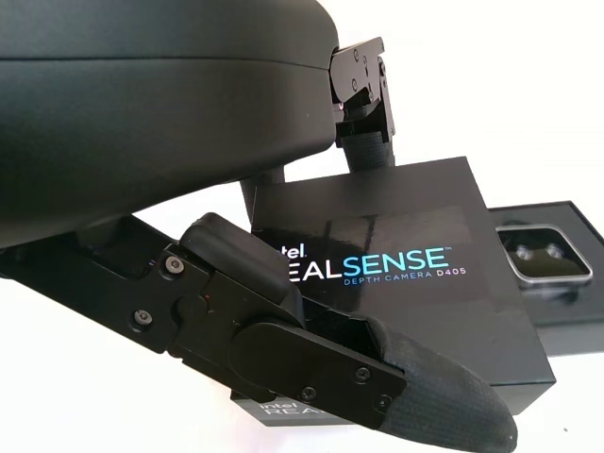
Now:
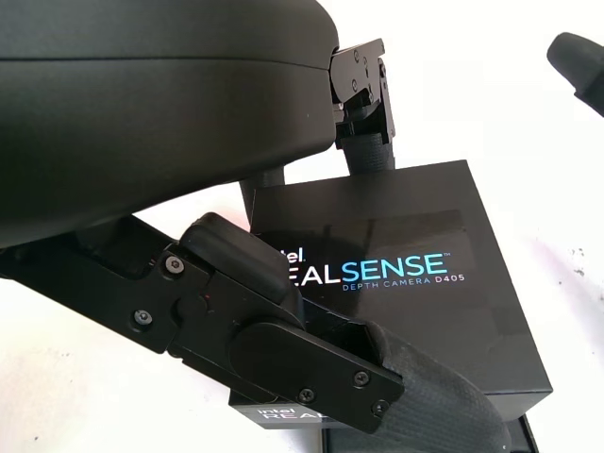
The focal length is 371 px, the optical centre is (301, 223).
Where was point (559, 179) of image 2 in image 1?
out of view
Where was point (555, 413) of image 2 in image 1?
out of view
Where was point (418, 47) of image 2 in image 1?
[472, 37]
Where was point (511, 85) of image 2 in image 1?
[565, 55]
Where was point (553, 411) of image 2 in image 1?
out of view
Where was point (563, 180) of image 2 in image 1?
out of view
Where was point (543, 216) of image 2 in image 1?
out of view
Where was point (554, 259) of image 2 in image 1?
out of view
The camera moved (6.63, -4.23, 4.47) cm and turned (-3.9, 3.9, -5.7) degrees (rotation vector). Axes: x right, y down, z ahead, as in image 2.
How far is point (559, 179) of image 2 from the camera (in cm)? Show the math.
Same point in image 1: out of view, so can't triangulate
Estimated depth ≈ 26.3 cm
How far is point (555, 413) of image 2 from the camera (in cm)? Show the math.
Same point in image 1: out of view, so can't triangulate
Estimated depth ≈ 16.6 cm
